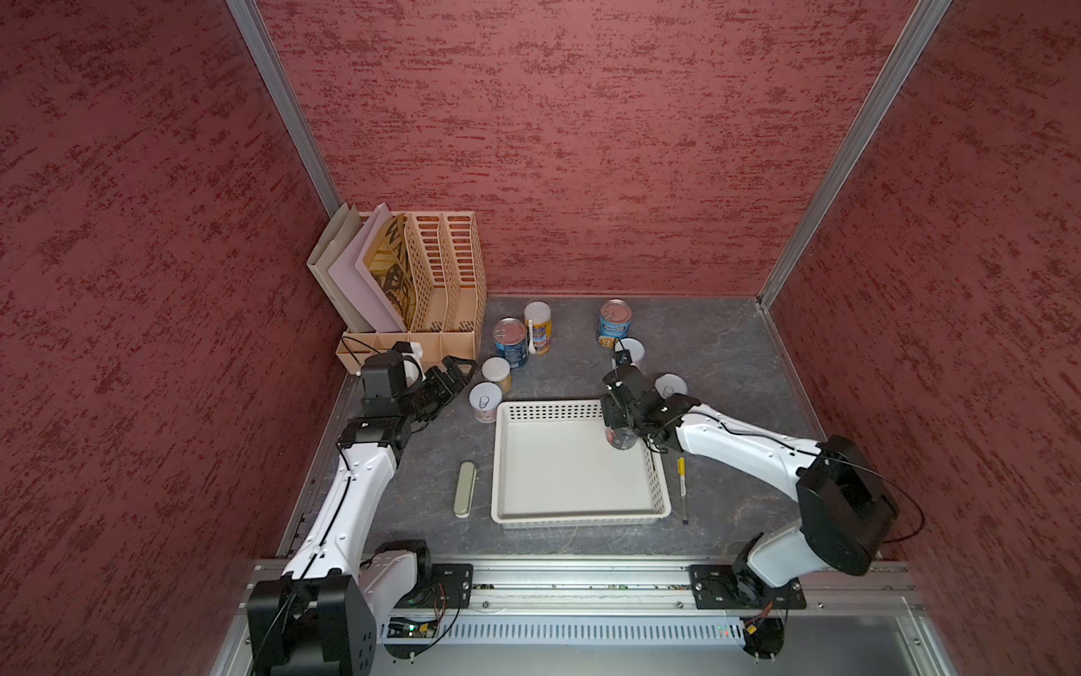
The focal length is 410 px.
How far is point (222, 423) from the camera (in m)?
0.690
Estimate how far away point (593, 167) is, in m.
0.950
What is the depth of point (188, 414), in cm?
62.5
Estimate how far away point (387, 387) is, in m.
0.612
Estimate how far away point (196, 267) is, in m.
0.637
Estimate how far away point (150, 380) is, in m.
0.567
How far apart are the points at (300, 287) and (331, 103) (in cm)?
39.0
